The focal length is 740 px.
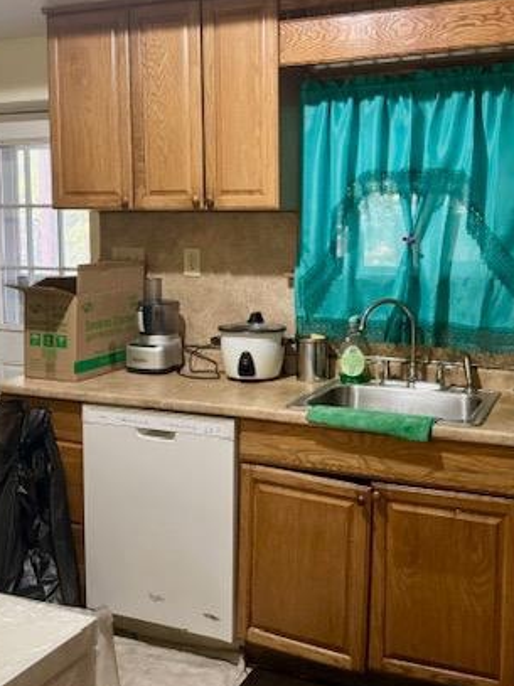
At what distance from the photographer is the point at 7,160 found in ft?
11.8

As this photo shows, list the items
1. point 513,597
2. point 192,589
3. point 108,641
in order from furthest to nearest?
point 192,589
point 513,597
point 108,641

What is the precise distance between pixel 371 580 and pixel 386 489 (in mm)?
288

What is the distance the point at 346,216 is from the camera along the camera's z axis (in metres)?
2.66

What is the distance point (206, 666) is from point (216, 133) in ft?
5.93

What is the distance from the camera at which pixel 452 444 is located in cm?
209

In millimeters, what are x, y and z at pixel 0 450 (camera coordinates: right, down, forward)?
(-864, 362, 2587)

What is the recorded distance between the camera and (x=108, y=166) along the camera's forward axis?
110 inches

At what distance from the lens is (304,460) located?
2299 millimetres

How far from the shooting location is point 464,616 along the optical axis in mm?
2137

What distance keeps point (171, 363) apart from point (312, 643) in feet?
3.68

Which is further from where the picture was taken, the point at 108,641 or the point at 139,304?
the point at 139,304

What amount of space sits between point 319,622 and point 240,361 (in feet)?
2.98

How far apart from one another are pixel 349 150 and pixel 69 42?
1.14m

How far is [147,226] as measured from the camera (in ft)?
10.2

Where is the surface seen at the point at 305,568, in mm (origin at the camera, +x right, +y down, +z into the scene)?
(153, 698, 2331)

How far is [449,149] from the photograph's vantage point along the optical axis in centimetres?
246

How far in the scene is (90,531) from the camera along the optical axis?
265 centimetres

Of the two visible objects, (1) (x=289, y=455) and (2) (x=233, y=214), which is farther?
(2) (x=233, y=214)

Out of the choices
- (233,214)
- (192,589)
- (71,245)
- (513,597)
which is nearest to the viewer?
(513,597)

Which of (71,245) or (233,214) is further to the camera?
(71,245)

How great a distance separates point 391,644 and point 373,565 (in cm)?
24

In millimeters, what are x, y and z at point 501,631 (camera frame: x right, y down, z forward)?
(689, 810, 2096)
